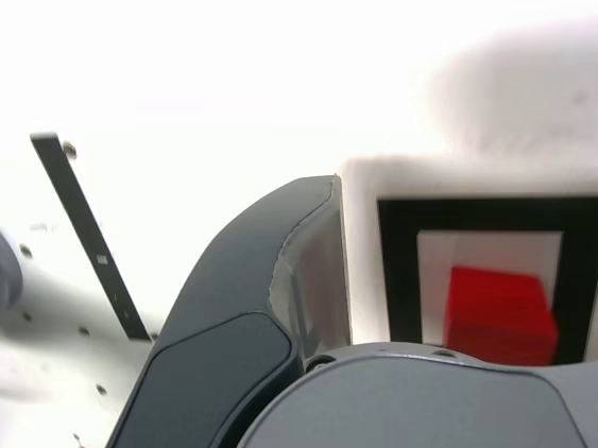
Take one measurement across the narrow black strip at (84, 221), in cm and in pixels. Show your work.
Real span ≈ 14.8 cm
Edge pixels: (42, 134), (143, 340)
Span in the image = √((143 - 42)² + (340 - 134)²) = 229 px
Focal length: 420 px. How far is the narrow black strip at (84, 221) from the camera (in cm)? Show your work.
Depth = focal length × real span / span in the image = 420 × 14.8 / 229 = 27.1 cm
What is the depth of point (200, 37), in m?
0.177
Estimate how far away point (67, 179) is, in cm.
23.6
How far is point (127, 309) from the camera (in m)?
0.278
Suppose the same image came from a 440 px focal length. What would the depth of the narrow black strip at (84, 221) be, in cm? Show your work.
Depth = focal length × real span / span in the image = 440 × 14.8 / 229 = 28.4 cm
